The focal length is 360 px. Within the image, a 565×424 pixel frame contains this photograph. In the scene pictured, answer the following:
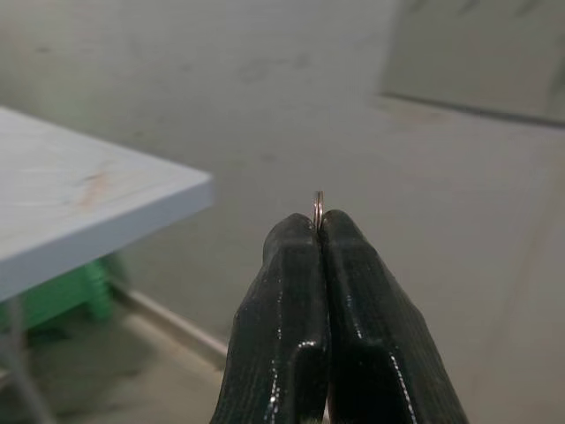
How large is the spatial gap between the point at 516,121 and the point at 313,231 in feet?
1.650

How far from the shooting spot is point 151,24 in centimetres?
79.4

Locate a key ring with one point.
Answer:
(319, 208)

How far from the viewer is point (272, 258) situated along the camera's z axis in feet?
0.246

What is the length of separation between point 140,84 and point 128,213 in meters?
0.586

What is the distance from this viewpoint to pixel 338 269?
2.73 inches

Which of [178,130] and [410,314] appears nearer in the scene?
[410,314]

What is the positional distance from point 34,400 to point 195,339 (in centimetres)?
38.7

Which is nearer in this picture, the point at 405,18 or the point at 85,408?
the point at 405,18

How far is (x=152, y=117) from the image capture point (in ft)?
2.876

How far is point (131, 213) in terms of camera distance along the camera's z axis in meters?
0.391

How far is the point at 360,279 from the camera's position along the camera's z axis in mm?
67

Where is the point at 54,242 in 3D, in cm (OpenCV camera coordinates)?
(-21.2, 3.3, 33.1)

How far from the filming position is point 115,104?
3.031 ft

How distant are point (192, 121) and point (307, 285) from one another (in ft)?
2.687

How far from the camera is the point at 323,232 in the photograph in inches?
3.34

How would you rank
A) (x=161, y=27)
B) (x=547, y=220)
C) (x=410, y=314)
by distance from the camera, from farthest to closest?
(x=161, y=27) → (x=547, y=220) → (x=410, y=314)

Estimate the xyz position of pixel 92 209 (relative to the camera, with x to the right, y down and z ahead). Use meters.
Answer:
(-0.198, 0.003, 0.371)
